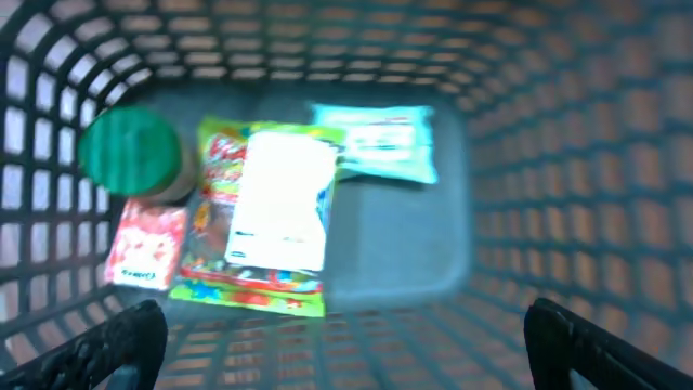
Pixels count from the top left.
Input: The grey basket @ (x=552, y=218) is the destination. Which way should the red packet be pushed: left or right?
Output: right
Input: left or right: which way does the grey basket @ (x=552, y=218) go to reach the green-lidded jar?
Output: left
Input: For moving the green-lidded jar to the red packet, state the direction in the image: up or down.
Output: down
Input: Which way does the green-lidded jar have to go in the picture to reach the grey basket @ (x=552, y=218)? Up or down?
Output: down
